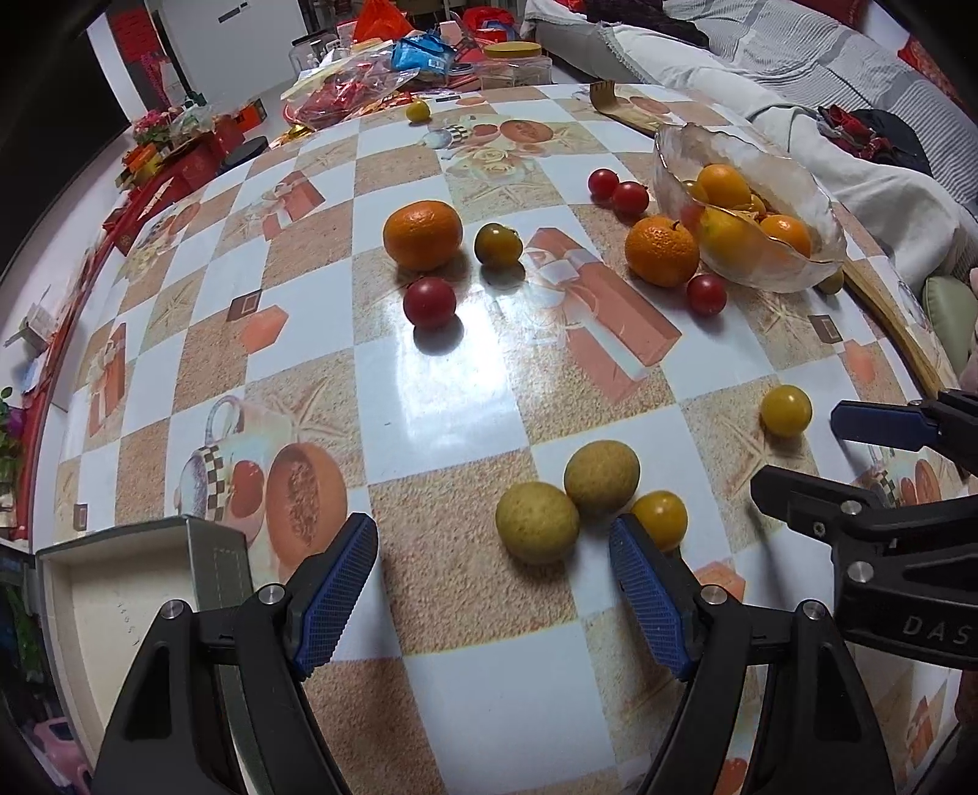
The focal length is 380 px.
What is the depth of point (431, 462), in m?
0.141
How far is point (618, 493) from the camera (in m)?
0.115
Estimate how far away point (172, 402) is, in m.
0.165
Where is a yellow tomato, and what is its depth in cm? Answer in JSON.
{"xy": [661, 518], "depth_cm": 10.9}
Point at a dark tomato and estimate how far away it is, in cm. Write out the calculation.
Pixel: (499, 245)
Edge pixels: (475, 237), (520, 256)
Apparent size = √((520 − 475)² + (256 − 237)²) = 49 px
Actual size ≈ 2.2 cm
Distance from the camera = focal length × actual size ÷ apparent size = 380 × 2.2 ÷ 49 = 17.1 cm
